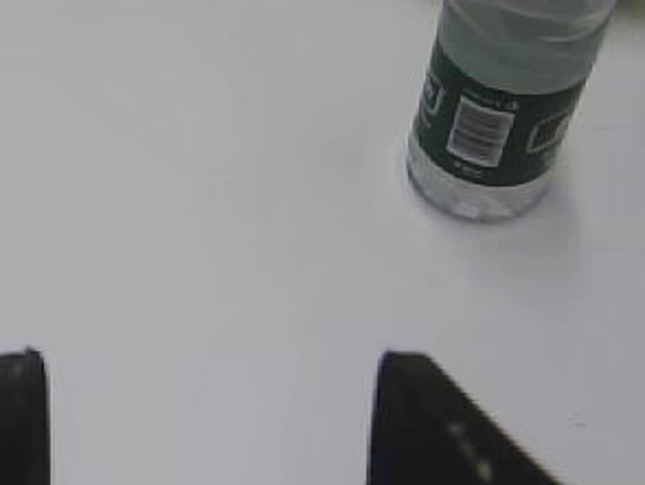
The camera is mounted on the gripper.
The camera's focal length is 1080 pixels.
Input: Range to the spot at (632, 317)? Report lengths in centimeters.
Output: Roughly 44 centimeters
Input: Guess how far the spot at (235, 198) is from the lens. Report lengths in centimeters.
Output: Roughly 46 centimeters
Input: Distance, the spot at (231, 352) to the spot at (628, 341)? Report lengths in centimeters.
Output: Roughly 15 centimeters
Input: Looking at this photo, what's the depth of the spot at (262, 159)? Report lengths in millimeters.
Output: Roughly 474 millimeters
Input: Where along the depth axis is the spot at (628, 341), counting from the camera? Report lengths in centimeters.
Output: Roughly 44 centimeters
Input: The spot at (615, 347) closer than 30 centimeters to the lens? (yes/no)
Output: No
